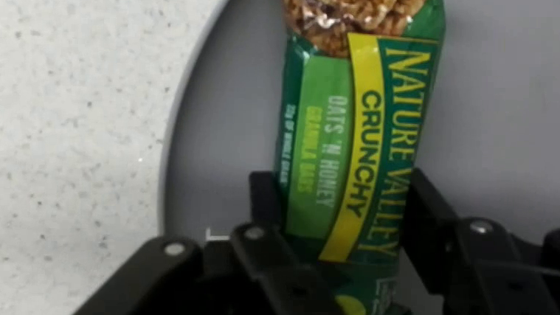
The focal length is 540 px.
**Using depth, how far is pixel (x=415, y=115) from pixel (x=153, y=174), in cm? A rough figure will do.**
about 9 cm

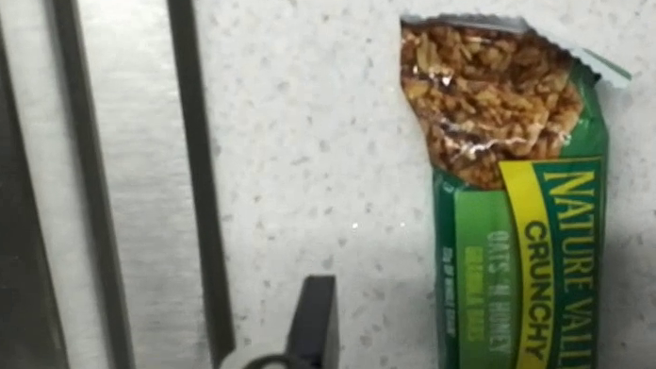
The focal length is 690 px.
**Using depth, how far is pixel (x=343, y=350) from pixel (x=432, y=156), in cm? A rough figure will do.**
about 7 cm

